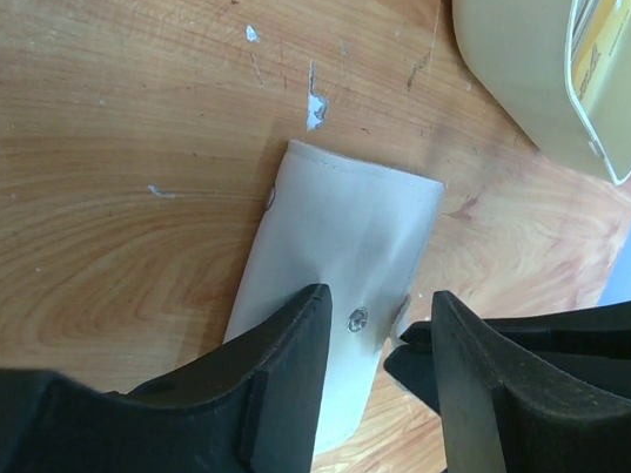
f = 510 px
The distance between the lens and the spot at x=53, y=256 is 4 in.
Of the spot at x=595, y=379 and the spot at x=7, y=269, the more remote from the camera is the spot at x=595, y=379.
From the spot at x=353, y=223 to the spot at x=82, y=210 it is 3 in.
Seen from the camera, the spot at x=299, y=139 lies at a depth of 5 in.
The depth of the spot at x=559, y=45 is 5 in.
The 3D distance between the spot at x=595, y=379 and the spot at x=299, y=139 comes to 4 in.
